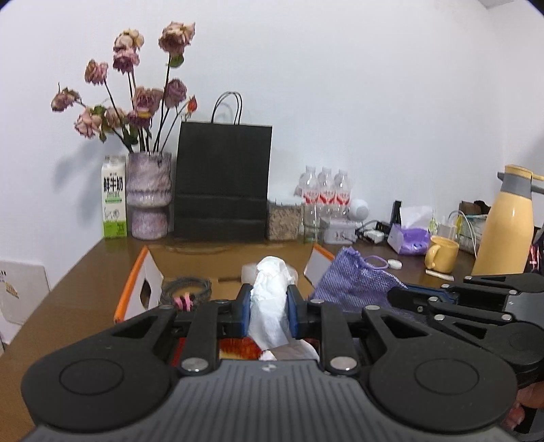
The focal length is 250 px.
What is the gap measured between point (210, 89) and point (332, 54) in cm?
44.9

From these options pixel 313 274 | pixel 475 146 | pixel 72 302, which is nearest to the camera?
pixel 72 302

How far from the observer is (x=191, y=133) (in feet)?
2.044

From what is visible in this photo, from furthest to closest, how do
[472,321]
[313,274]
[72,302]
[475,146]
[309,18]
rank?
1. [475,146]
2. [309,18]
3. [313,274]
4. [72,302]
5. [472,321]

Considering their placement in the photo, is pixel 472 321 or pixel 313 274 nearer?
pixel 472 321

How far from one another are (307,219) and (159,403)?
28.78 inches

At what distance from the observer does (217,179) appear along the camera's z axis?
66.5 centimetres

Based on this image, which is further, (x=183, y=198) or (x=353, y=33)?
(x=353, y=33)

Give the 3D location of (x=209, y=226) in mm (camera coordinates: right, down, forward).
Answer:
(-167, -4, 685)

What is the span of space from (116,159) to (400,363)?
767 millimetres

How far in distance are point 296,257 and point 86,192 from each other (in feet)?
2.304

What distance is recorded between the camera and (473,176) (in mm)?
1050

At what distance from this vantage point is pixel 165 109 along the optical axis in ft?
1.785

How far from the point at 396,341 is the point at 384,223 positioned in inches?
37.46

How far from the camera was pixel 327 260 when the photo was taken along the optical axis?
0.461 meters

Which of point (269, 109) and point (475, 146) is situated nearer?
point (269, 109)

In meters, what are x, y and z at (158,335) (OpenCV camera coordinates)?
(-0.036, 0.035, 0.072)

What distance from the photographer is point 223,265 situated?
0.468 m

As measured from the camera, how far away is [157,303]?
355 millimetres

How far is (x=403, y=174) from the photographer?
3.052ft

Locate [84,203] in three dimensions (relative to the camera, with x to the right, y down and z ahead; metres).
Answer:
(-0.620, -0.082, 0.678)

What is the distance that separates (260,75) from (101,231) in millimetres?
732

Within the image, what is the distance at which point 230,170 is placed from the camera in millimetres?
667
